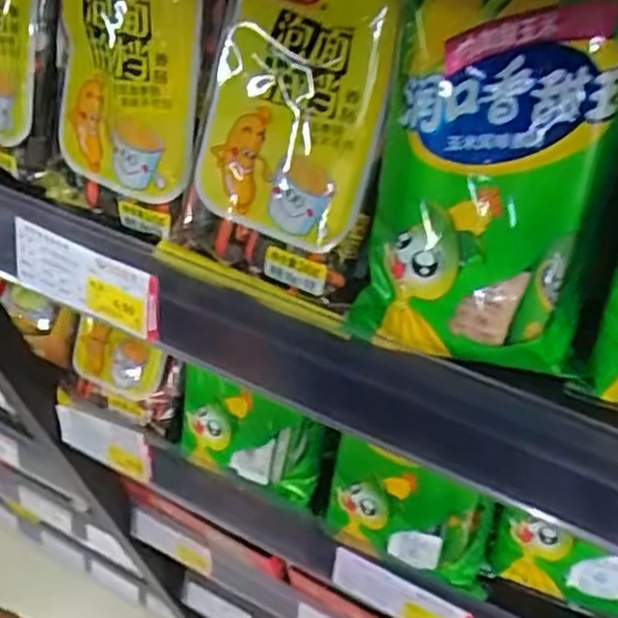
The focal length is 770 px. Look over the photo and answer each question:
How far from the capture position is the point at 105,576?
1288mm

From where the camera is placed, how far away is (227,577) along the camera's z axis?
30.87 inches

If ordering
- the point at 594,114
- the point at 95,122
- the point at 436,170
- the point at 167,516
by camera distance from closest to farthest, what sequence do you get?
1. the point at 594,114
2. the point at 436,170
3. the point at 95,122
4. the point at 167,516

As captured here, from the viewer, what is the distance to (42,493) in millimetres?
1050

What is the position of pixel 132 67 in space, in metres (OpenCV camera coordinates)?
(-0.082, -0.112, 0.356)

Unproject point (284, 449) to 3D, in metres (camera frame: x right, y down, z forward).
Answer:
(-0.017, 0.098, 0.542)

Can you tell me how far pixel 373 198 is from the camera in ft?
1.103

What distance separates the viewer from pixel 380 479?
50.5 centimetres

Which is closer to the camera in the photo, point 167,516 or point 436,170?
point 436,170

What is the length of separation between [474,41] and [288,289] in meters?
0.139

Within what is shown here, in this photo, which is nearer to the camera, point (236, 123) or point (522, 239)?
point (522, 239)

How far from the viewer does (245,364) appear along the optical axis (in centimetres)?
37.7

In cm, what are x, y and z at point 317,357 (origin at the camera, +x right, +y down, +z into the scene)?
(0.4, 2.2, 34.9)

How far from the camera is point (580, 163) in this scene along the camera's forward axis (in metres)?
0.284

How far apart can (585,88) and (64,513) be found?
3.185 feet

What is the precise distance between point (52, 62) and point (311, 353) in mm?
205

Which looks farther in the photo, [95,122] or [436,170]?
[95,122]

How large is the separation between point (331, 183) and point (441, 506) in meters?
0.250

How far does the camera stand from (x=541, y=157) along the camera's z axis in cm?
28.6

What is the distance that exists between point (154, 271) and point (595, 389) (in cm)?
21.7

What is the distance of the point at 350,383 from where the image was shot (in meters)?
0.344

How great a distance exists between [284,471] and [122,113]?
0.934 ft

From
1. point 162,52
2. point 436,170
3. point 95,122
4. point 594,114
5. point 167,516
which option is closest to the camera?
point 594,114
